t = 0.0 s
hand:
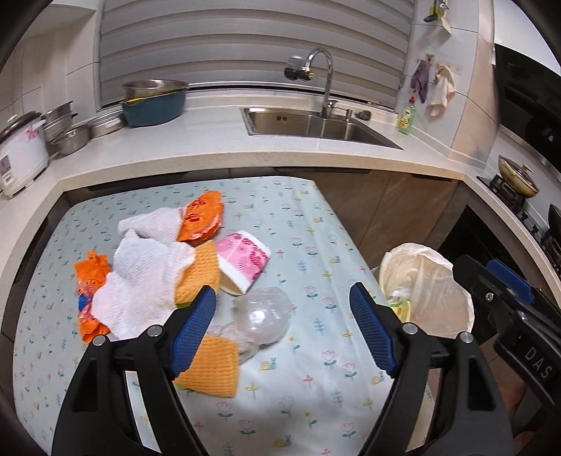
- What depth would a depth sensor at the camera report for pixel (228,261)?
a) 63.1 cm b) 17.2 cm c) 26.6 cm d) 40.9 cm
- c
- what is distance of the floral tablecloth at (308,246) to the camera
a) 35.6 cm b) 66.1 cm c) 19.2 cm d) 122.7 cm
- a
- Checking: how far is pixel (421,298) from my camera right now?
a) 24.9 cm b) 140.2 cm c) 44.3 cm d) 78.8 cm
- c
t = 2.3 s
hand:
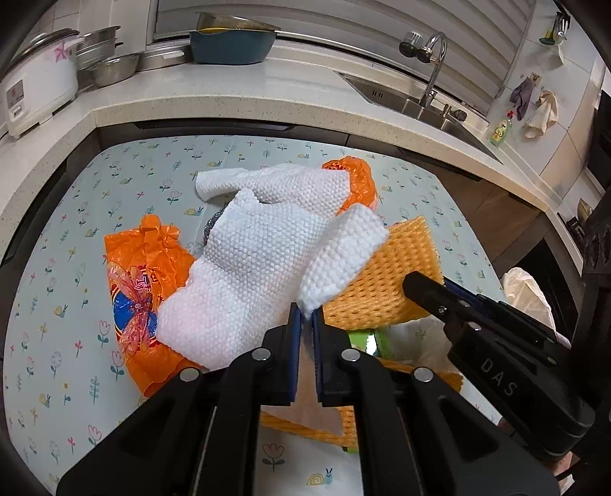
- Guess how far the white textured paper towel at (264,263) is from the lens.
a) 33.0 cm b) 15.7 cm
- b
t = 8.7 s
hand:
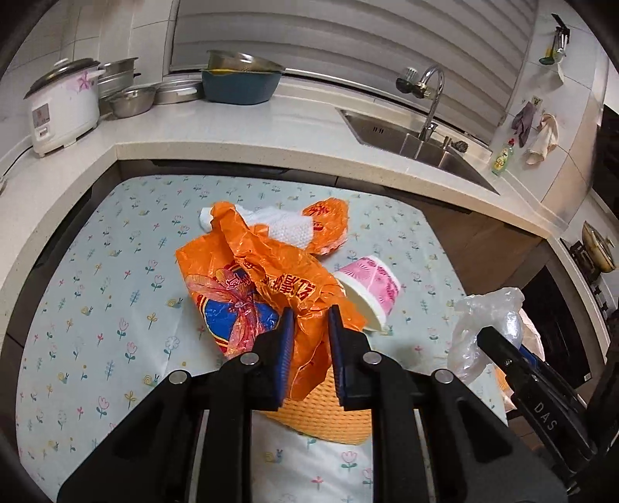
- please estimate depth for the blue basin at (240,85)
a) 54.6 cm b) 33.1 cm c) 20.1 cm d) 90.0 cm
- a
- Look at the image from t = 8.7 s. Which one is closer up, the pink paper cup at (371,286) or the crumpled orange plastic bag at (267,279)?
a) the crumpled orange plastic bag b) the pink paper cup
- a
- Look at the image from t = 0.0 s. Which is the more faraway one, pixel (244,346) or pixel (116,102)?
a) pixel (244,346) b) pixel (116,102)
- b
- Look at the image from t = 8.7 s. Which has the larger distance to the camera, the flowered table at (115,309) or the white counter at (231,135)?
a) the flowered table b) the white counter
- b
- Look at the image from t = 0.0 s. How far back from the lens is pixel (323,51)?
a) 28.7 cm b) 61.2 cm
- b
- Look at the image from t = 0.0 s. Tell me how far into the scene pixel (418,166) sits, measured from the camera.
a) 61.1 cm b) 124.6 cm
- a
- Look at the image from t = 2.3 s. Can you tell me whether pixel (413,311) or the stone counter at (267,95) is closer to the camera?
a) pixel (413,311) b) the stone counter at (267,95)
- a
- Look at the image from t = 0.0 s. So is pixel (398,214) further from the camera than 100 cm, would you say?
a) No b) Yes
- a
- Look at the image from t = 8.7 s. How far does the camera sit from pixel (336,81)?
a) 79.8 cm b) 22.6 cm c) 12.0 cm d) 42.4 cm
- a
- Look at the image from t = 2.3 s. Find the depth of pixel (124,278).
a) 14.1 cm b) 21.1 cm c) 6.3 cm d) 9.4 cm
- a
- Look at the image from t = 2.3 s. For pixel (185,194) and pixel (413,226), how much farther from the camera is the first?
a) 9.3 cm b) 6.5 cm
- a
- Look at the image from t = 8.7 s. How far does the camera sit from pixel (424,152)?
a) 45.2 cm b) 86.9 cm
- b
